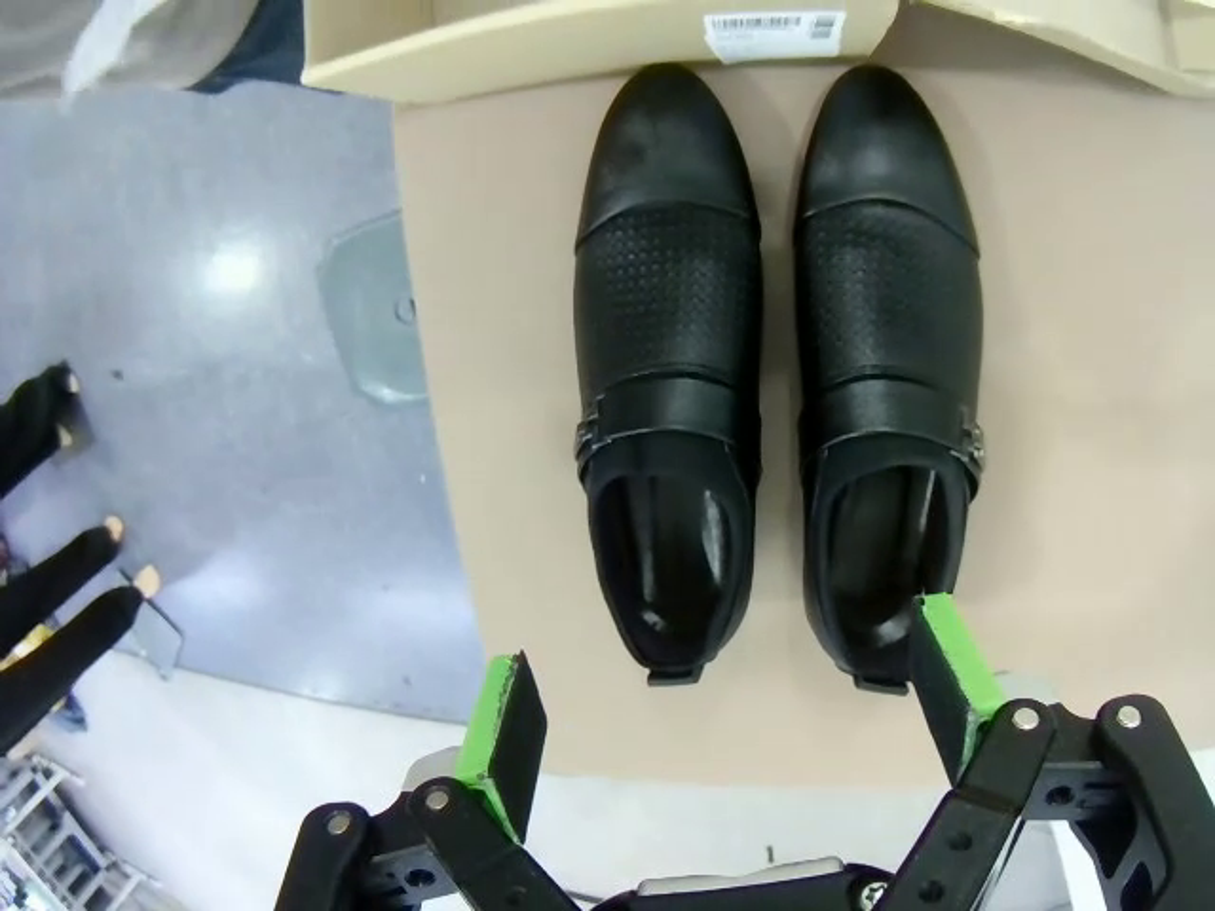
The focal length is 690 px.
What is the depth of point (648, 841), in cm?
179.5
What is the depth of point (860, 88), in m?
0.249
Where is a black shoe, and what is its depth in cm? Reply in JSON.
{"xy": [669, 285], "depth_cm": 27.1}
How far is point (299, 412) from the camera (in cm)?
151.0
